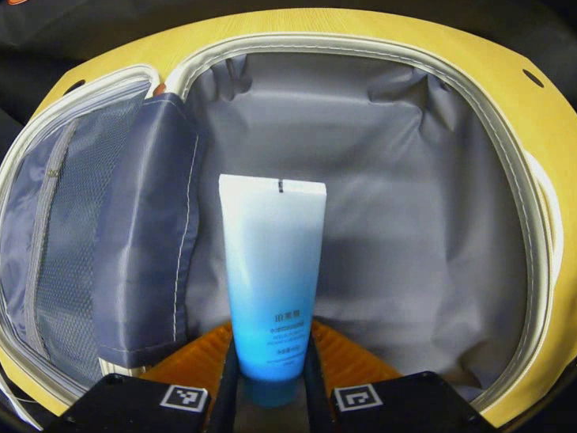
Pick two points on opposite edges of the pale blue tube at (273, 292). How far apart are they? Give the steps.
Real size ≈ 3.2 cm
Edge pixels: (228, 288), (314, 296)
Apparent size = √((314 − 228)² + (296 − 288)²) = 86 px
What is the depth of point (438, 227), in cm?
13.6
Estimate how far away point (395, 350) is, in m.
0.113
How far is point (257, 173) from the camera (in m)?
0.155
